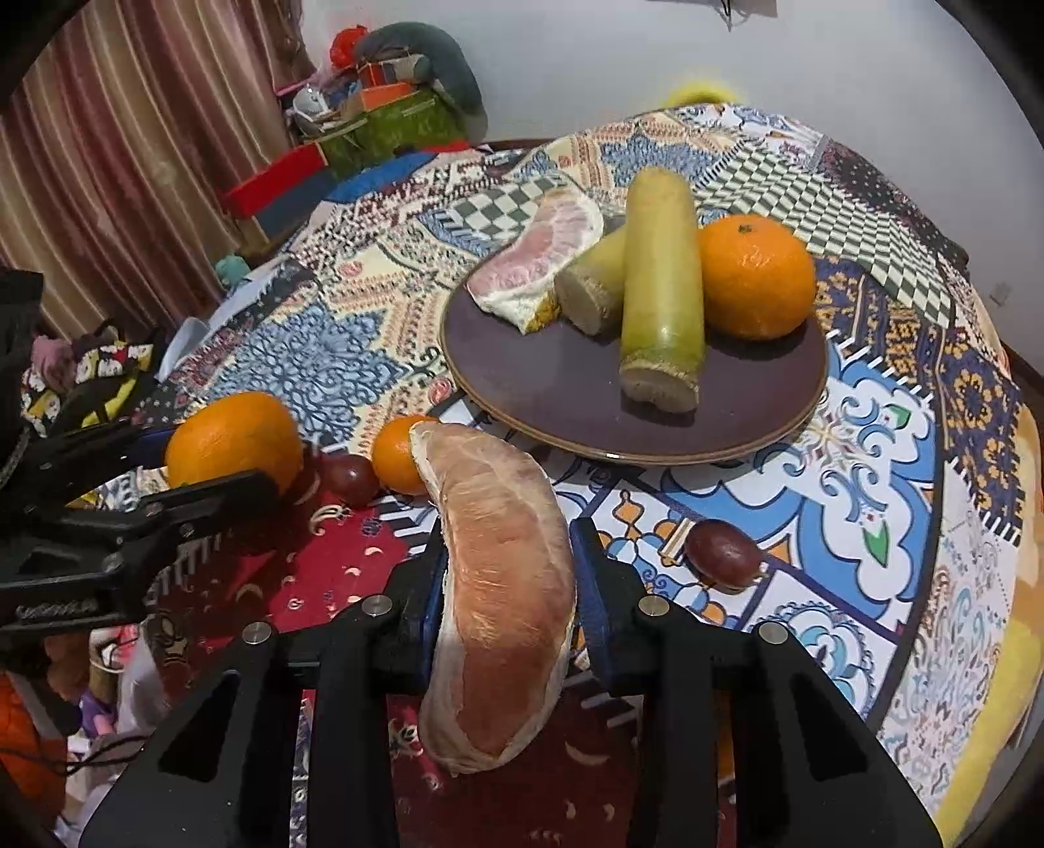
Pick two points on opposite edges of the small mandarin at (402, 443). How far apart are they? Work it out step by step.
Actual span ≈ 3.0 cm
Edges: (396, 493), (407, 414)
Span in the image = √((407 − 396)² + (493 − 414)²) = 80 px
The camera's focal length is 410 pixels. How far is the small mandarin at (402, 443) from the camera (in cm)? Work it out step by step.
Distance from the camera = focal length × actual span / span in the image = 410 × 3.0 / 80 = 15.4 cm
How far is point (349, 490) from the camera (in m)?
0.149
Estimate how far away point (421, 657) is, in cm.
6.8
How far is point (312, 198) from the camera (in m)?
0.858
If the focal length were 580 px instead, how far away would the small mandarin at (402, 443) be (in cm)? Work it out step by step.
Distance from the camera = focal length × actual span / span in the image = 580 × 3.0 / 80 = 21.8 cm
